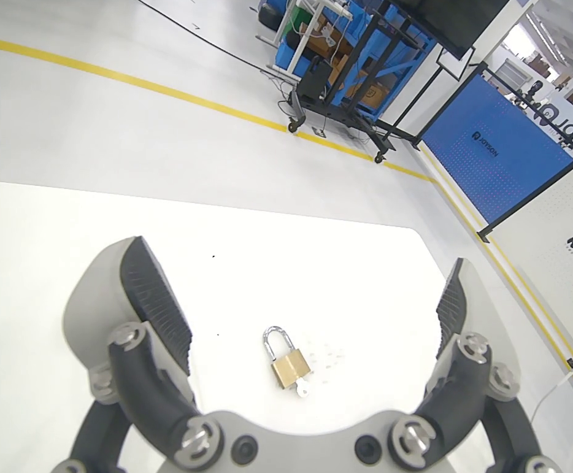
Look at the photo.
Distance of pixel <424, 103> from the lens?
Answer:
around 318.8 centimeters
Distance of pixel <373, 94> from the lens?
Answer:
around 293.3 centimeters
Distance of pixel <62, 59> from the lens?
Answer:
around 159.1 centimeters
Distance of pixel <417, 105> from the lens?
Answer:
around 318.3 centimeters
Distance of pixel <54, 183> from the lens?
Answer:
around 116.3 centimeters
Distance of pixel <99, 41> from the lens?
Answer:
around 184.3 centimeters
